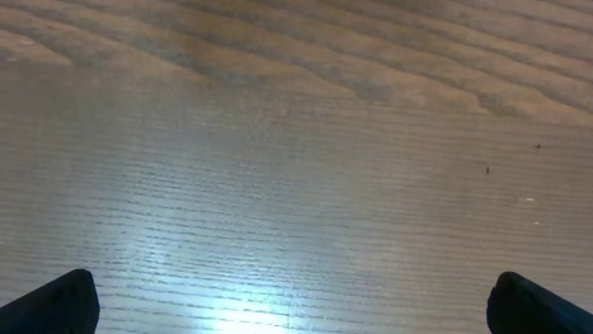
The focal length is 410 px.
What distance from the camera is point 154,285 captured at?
249 mm

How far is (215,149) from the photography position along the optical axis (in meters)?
0.241

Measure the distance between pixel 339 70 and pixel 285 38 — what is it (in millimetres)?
37

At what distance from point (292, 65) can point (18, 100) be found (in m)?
0.153

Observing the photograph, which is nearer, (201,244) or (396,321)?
(201,244)

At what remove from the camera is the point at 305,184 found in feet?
0.828

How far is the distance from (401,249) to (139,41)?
0.203 metres

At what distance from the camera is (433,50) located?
0.250 meters

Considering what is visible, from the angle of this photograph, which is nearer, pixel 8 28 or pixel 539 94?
pixel 8 28

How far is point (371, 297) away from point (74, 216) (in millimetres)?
189

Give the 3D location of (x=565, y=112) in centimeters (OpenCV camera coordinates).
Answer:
(17.7, -3.6, 27.0)

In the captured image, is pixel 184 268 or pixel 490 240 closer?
pixel 184 268

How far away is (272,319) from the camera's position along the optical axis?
264 millimetres

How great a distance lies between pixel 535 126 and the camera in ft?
0.881

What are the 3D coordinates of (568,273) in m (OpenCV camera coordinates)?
(0.190, 0.074, 0.292)

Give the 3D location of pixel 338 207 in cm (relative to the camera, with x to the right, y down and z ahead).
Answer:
(2.6, 2.5, 25.8)

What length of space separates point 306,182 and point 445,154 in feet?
0.296

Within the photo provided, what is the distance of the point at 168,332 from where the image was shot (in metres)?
0.255

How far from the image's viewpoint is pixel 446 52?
25.1cm

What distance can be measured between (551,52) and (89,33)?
0.918 ft

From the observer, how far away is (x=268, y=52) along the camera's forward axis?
0.773ft
